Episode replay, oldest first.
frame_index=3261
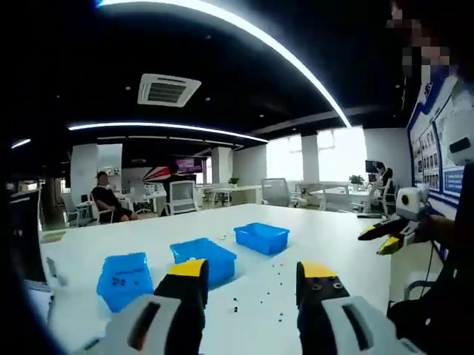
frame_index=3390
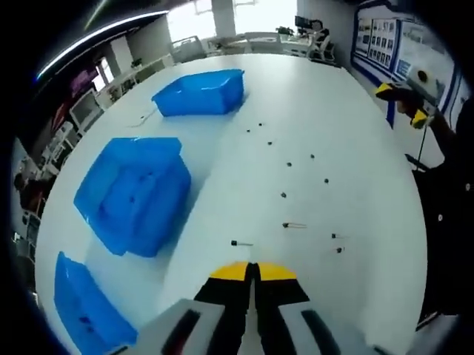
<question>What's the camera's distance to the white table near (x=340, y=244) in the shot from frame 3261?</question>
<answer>~44.7 centimeters</answer>
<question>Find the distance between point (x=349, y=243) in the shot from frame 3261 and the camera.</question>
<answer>~43.8 centimeters</answer>
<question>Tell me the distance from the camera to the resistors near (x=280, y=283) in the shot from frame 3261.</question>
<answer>~29.4 centimeters</answer>
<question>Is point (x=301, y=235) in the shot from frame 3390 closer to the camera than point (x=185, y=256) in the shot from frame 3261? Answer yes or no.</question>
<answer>Yes</answer>
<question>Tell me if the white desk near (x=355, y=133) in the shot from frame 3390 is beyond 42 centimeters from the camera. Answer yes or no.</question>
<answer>No</answer>
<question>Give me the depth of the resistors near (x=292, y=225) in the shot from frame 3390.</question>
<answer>~14.0 centimeters</answer>
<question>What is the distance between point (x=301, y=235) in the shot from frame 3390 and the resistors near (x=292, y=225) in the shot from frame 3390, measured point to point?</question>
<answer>~1.3 centimeters</answer>
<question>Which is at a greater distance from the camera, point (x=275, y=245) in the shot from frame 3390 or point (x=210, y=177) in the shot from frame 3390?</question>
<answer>Point (x=210, y=177) in the shot from frame 3390</answer>
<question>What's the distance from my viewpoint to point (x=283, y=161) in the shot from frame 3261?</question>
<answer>~532.4 centimeters</answer>
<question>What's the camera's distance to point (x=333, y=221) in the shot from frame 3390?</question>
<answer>~13.7 centimeters</answer>
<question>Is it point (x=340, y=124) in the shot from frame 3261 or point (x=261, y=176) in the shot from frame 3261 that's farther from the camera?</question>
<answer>Point (x=261, y=176) in the shot from frame 3261</answer>
